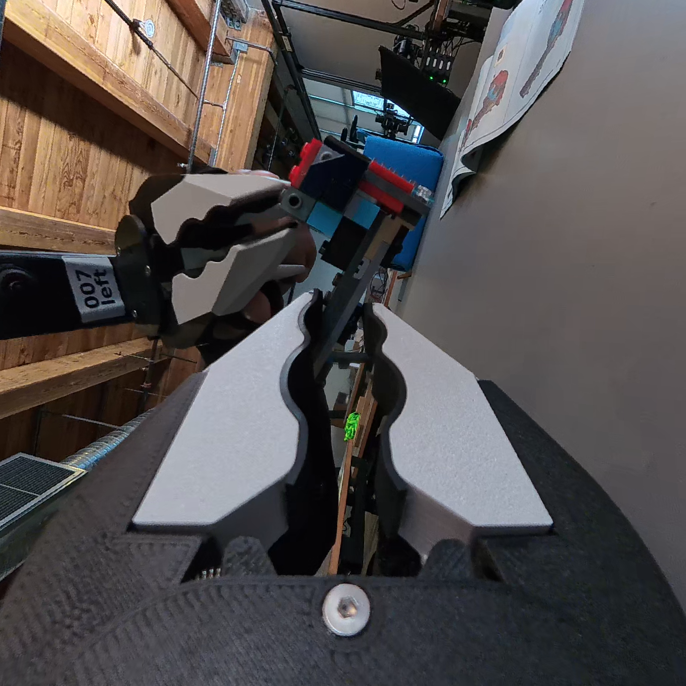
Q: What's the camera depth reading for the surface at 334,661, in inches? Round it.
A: 2
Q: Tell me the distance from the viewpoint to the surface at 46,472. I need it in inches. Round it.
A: 104
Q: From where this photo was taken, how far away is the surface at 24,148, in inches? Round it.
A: 110
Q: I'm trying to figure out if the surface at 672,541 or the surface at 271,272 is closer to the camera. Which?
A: surface at 672,541
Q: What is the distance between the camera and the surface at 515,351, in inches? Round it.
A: 8
